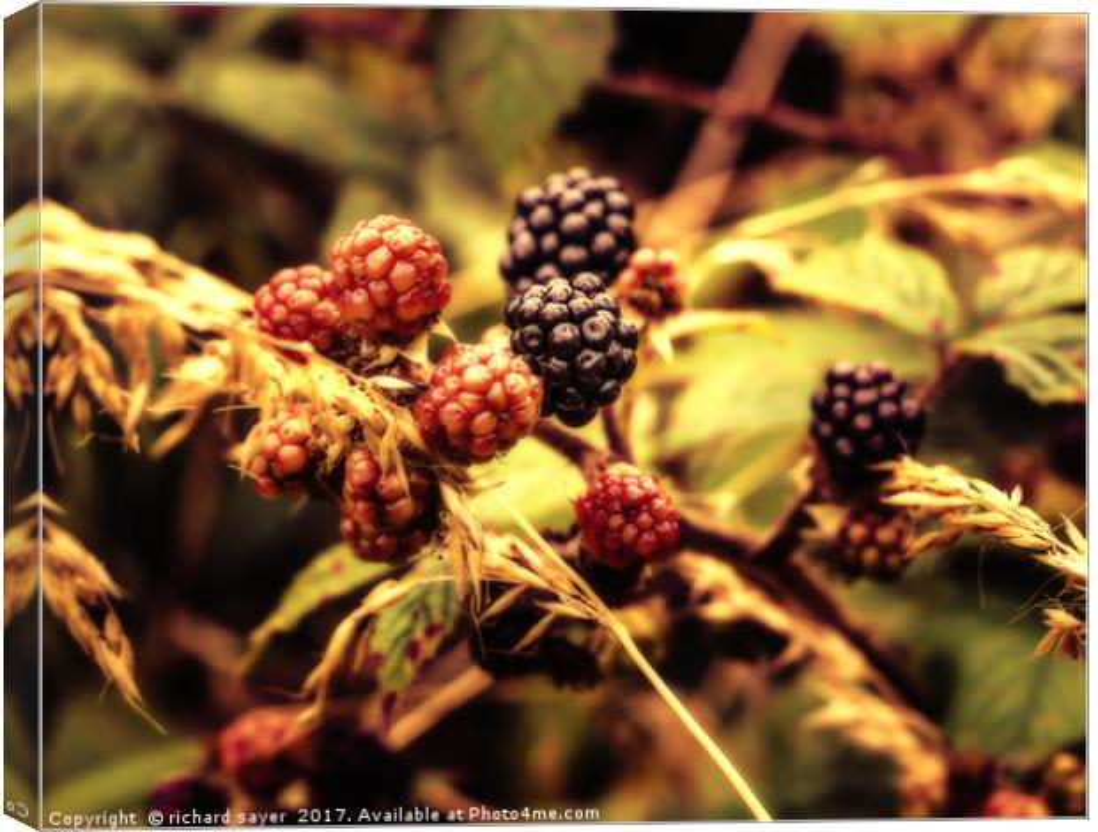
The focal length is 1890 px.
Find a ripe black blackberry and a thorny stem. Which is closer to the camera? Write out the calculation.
Ripe black blackberry: at (574, 344), depth ~ 25.4 cm
Thorny stem: at (762, 565), depth ~ 29.5 cm
Compare the depths: 25.4 < 29.5
Closer: ripe black blackberry
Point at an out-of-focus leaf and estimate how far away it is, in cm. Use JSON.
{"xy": [985, 662], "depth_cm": 31.4}
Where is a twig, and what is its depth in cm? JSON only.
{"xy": [765, 115], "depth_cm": 36.6}
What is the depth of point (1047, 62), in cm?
33.5
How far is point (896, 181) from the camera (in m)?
0.348
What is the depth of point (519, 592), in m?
0.276
